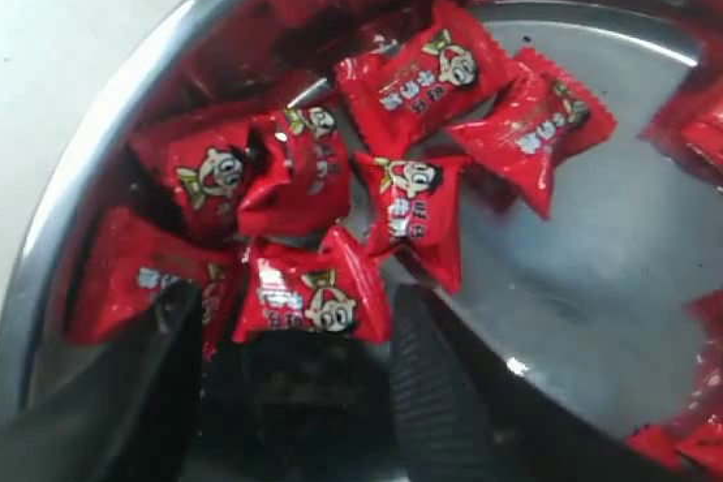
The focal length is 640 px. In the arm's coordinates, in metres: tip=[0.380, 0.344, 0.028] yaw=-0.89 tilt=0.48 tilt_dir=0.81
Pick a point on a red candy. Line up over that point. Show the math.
Red candy: pixel (327, 289)
Where the gripper would land: (307, 312)
Error right in the picture ≈ 0.004 m
Error up in the picture ≈ 0.005 m
Picture right, in the arm's axes = (cos(yaw), sin(yaw)) = (cos(-0.89), sin(-0.89)) = (0.629, -0.777)
Picture up, in the arm's axes = (-sin(yaw), cos(yaw)) = (0.777, 0.629)
Move = error right * picture right + error up * picture up = 0.004 * (0.629, -0.777) + 0.005 * (0.777, 0.629) = (0.006, 0.000) m
New position = tip + move = (0.380, 0.344) + (0.006, 0.000) = (0.386, 0.344) m
Distance to move = sqrt(0.006^2 + 0.000^2) = 0.006 m
Lined up to begin with (within 0.02 m)? 0.006 < 0.02, so yes
